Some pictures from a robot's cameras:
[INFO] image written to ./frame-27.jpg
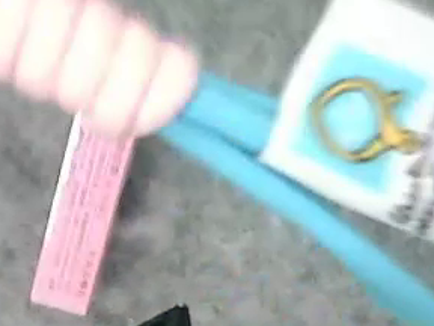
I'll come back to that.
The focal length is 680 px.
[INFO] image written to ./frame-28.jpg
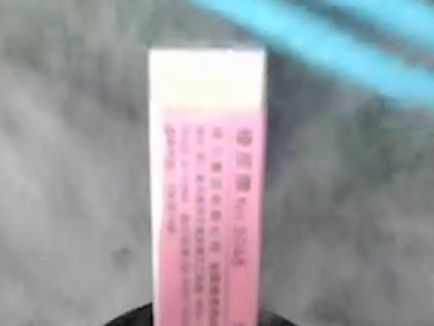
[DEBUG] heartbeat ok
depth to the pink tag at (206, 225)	4.4 inches
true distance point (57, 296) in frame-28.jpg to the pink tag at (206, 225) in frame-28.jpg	2.2 inches
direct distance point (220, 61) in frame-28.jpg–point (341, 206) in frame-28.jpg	1.9 inches
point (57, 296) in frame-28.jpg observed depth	5.9 inches
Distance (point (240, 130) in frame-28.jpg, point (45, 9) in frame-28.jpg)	1.9 inches
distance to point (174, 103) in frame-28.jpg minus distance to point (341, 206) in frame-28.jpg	-1.3 inches
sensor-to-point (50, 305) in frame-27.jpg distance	7.6 inches
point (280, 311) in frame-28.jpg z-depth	5.8 inches
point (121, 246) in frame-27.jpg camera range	7.8 inches
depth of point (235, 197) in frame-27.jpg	7.7 inches
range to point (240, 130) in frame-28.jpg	4.2 inches
